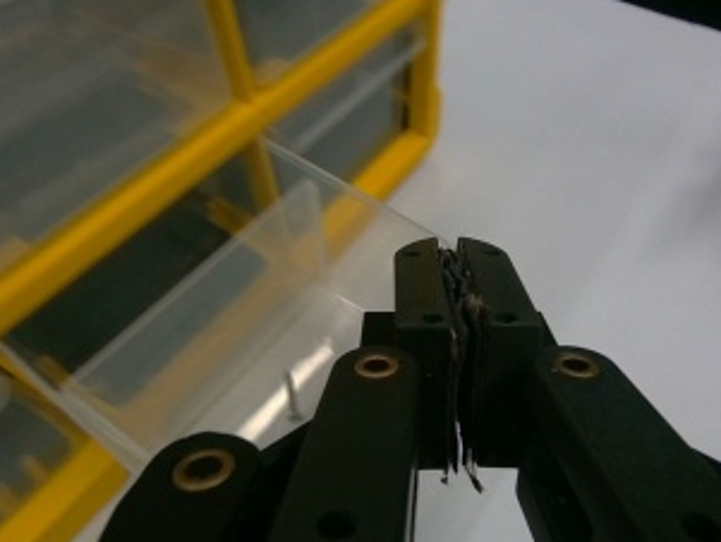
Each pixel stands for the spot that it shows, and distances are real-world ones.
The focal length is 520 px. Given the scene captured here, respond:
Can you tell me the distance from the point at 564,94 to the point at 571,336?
0.691 feet

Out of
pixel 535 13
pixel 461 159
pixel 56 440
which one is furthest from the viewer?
pixel 535 13

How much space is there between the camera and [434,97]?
314mm

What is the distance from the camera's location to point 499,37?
0.434 m

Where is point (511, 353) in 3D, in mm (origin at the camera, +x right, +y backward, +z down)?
(23, -76, 12)

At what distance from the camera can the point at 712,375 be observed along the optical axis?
0.833 ft

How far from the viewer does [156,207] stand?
0.624 feet

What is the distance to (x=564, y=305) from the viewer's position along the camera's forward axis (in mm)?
282

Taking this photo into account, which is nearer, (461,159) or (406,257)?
(406,257)

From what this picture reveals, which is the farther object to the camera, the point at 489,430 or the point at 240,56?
the point at 240,56

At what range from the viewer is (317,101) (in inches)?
9.09

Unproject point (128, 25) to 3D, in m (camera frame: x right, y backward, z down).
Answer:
(-0.068, -0.157, -0.073)

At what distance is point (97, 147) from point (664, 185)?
0.326m

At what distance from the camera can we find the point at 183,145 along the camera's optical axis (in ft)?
0.635

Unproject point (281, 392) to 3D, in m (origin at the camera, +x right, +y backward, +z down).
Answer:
(-0.039, -0.263, 0.060)

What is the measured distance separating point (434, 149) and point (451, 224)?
2.63 inches

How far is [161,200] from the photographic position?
0.625 feet

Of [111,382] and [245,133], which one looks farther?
[245,133]

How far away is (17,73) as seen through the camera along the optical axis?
0.461ft

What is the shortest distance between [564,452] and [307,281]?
199 mm

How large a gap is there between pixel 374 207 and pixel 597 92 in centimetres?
28.5

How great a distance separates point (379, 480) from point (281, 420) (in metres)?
0.211

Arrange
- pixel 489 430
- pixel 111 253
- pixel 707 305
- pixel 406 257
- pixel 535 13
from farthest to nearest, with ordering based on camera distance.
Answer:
1. pixel 535 13
2. pixel 707 305
3. pixel 111 253
4. pixel 406 257
5. pixel 489 430
